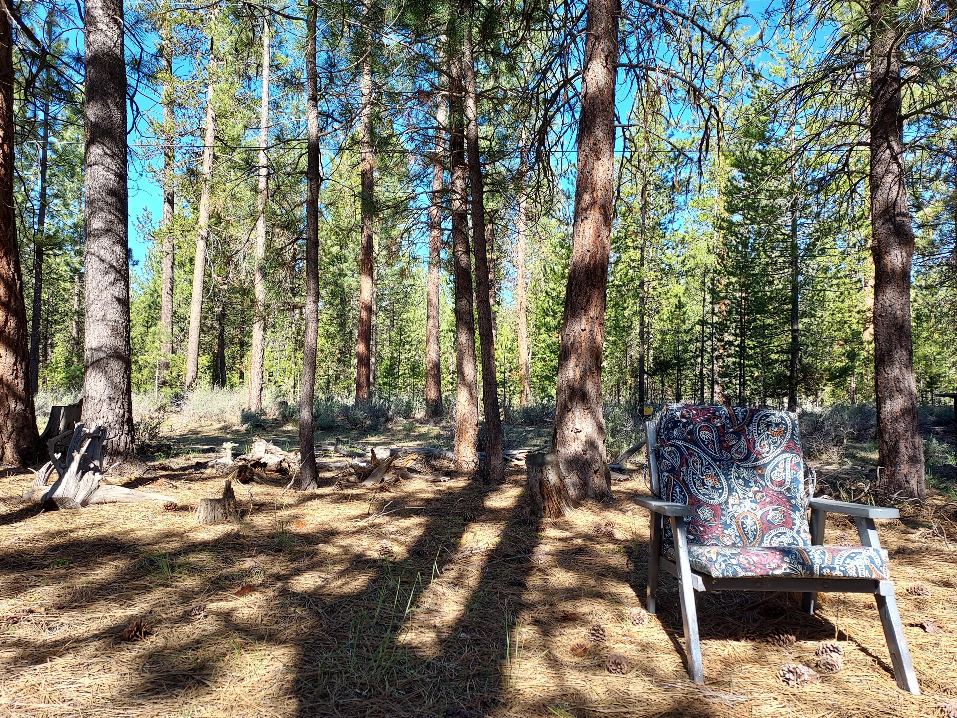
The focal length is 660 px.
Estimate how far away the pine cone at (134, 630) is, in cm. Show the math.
Endpoints: (122, 632), (149, 632)
True span ≈ 10.3 cm
Span in pixels = 149 − 122 = 27 px
Distance = focal length × true span / span in pixels = 660 × 10.3 / 27 = 251.8 cm
